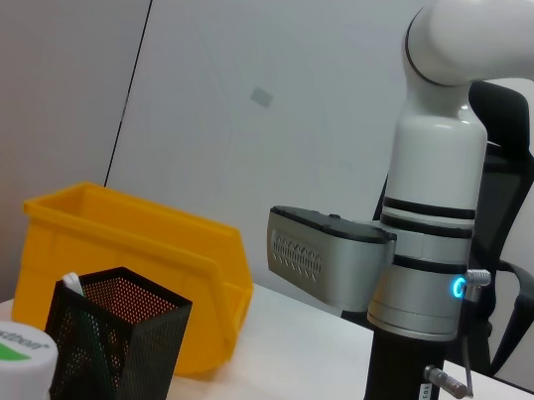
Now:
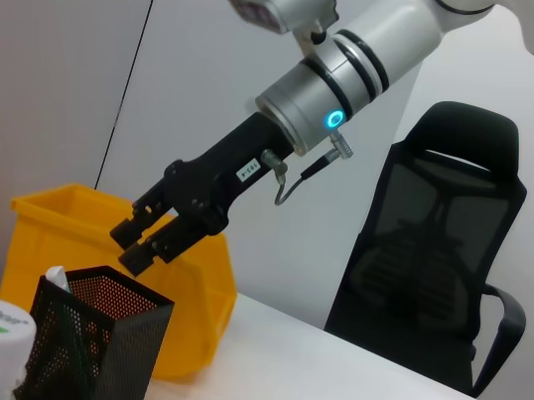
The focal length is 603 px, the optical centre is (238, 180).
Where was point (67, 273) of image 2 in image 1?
[84, 277]
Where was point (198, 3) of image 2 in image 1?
out of view
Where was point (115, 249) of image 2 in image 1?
[129, 248]
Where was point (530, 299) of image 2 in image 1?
out of view
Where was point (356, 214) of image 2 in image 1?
[370, 200]
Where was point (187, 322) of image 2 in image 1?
[205, 318]
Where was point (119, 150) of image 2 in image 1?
[127, 145]
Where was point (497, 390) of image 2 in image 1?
[515, 365]
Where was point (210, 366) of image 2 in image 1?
[230, 361]
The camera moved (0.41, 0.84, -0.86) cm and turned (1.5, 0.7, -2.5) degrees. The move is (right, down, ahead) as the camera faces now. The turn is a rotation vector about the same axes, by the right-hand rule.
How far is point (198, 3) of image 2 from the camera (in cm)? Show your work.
Same point in image 1: out of view, so can't triangulate
Estimated depth ≈ 87.8 cm
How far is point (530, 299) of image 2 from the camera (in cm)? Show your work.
Same point in image 1: out of view, so can't triangulate
Estimated depth ≈ 250.7 cm
